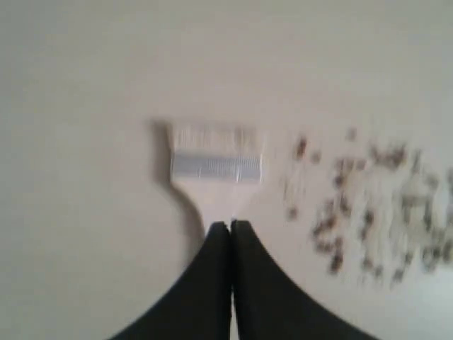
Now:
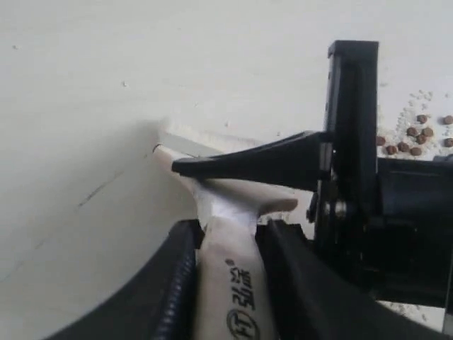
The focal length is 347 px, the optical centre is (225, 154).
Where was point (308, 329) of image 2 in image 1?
on the gripper
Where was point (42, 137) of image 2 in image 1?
[153, 50]
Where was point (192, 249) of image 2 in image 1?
on the gripper
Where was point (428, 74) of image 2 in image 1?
[414, 105]
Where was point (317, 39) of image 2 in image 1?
[350, 57]
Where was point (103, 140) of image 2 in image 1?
[194, 67]
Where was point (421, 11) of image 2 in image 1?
[418, 66]
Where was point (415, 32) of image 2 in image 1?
[411, 77]
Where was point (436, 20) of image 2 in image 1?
[426, 74]
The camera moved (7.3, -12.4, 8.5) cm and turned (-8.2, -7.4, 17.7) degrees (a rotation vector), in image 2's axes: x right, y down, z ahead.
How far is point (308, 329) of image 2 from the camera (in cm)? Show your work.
Same point in image 1: it moves with the camera, so can't triangulate
Depth ≈ 6.4 cm
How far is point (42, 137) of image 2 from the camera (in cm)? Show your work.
Same point in image 1: (153, 50)
Lens distortion: small
Without the rotation = (153, 50) rotated by (8.2, 7.4, -17.7) degrees = (159, 18)
Shift in y = 18 − 137 = -119 px
Pixels from centre = 18 − 154 = -136 px
Depth = (focal length × move down − pixels from centre × move ahead) ÷ shift = (347 × (-12.4) − (-136) × 8.5) ÷ (-119) = (-4302.8 − (-1156)) ÷ (-119) = -3146.8 ÷ (-119) = 26.4 cm
